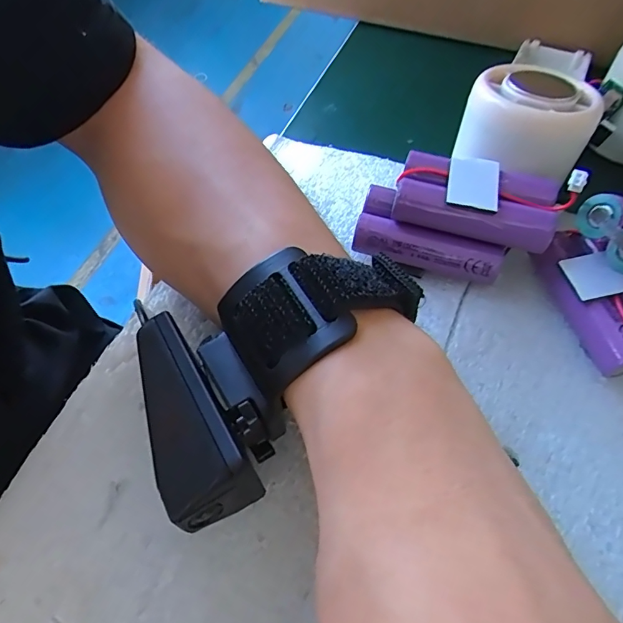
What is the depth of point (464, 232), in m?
0.19
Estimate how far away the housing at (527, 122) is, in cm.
21.5
